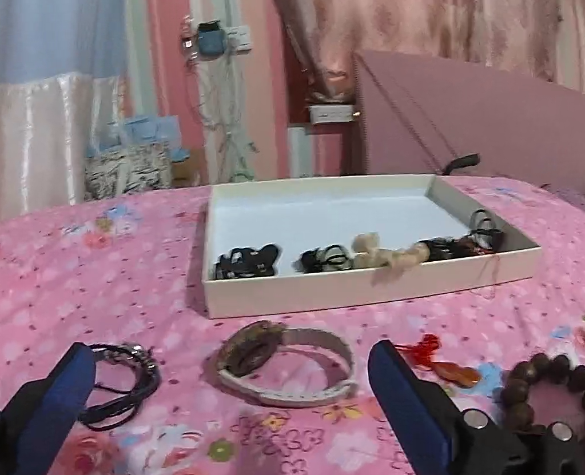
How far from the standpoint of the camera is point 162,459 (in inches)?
5.69

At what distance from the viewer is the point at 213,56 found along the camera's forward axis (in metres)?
1.03

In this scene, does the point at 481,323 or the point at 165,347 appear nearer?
the point at 165,347

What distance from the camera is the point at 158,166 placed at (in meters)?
0.78

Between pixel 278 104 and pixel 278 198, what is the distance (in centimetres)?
78.0

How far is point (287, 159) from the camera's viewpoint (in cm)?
122.3

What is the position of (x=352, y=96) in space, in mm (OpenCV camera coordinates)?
(220, -479, 1144)

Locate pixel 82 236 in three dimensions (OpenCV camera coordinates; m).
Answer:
(-0.236, -0.002, 0.352)

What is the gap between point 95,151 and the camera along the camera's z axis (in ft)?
2.73

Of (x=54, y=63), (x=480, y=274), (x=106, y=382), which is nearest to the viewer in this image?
(x=106, y=382)

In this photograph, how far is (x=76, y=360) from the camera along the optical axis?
0.278 ft

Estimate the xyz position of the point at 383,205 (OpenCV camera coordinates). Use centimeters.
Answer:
(12.5, -4.3, 47.1)

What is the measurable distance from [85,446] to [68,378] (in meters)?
0.11

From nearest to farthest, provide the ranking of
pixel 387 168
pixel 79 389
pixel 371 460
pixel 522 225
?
1. pixel 79 389
2. pixel 371 460
3. pixel 522 225
4. pixel 387 168

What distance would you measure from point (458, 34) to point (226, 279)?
1.37 meters

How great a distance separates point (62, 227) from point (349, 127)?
1.01m

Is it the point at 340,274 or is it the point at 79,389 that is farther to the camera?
the point at 340,274

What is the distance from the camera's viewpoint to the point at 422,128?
3.706 feet

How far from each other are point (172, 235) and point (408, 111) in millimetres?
993

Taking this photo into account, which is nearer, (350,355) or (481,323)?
(350,355)

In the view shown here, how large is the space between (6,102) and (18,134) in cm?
7.0

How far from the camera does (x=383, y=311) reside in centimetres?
26.7

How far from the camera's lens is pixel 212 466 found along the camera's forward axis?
0.14m
